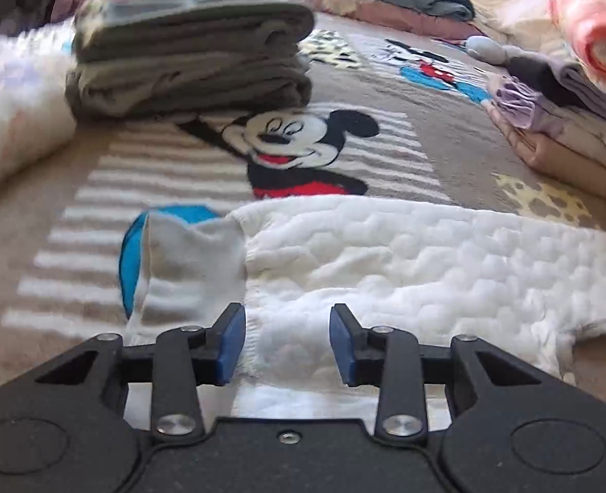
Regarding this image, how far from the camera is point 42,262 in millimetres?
189

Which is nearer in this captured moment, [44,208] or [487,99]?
[44,208]

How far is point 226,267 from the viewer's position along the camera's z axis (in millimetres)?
198

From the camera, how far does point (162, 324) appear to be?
168 millimetres

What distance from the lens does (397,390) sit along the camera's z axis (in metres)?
0.072

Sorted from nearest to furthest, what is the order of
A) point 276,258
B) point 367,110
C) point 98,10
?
point 276,258 → point 98,10 → point 367,110

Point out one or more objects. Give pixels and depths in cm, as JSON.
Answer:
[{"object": "Mickey Mouse carpet", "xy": [304, 145], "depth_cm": 33.2}, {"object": "white quilted garment", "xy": [416, 263], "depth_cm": 21.3}, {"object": "grey cuff", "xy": [190, 263], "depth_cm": 19.6}]

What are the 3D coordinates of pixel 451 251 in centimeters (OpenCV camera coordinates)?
(9.3, 0.4, 22.7)

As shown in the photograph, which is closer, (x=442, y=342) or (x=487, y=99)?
(x=442, y=342)

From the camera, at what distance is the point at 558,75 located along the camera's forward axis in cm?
33.1

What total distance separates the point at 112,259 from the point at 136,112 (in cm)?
19.0

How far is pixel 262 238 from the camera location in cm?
21.3

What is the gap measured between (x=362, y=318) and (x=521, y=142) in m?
0.382

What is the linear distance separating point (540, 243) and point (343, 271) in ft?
0.583

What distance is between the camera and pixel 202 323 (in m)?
0.170

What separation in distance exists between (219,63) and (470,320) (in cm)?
31.0

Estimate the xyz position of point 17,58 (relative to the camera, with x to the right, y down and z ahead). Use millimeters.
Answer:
(-272, -175, 254)

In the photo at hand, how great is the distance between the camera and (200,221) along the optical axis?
0.238 m
